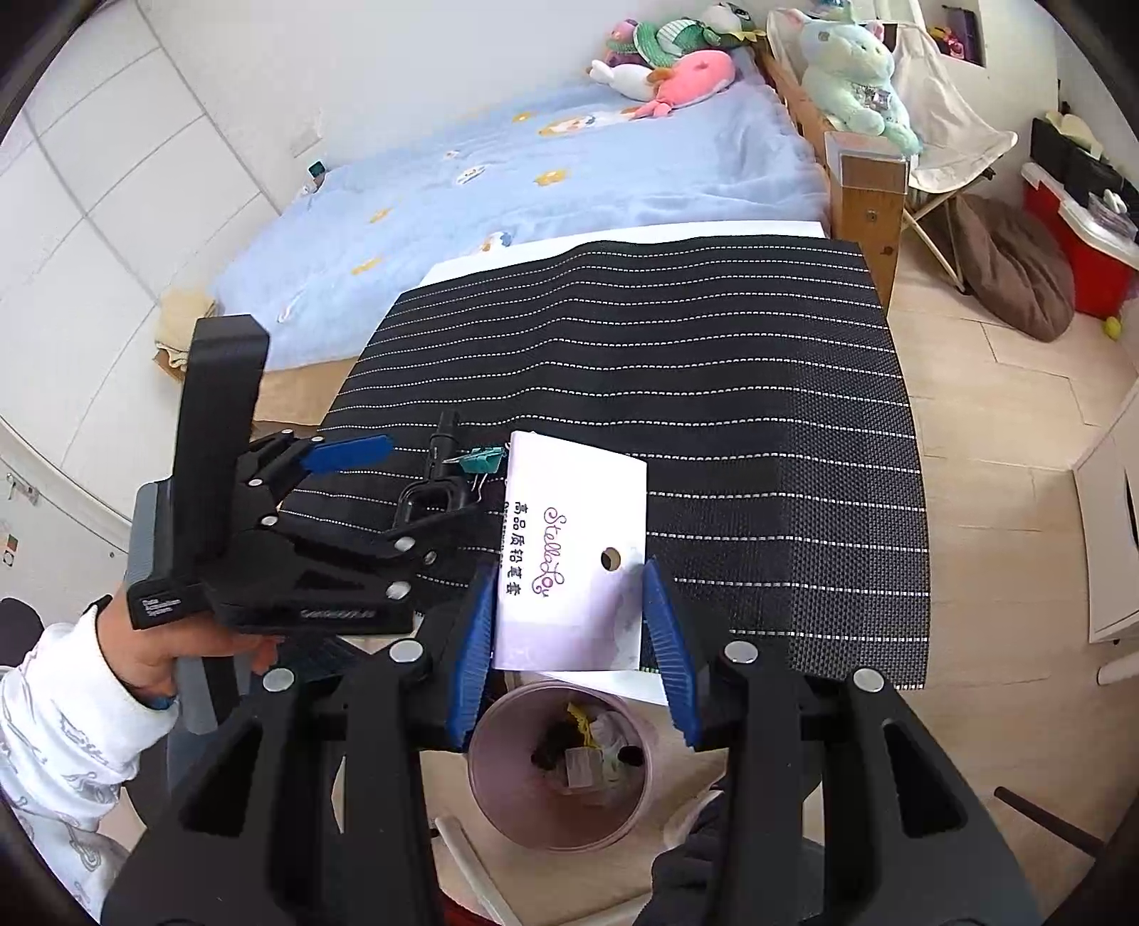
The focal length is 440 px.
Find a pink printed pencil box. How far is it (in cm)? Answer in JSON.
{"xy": [574, 556], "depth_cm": 11.6}
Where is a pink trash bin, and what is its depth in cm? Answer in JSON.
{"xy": [558, 765], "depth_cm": 50.7}
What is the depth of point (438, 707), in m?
0.066
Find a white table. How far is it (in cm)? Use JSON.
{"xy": [747, 228], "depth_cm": 29.2}
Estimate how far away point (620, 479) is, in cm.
12.9
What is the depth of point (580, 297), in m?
0.298
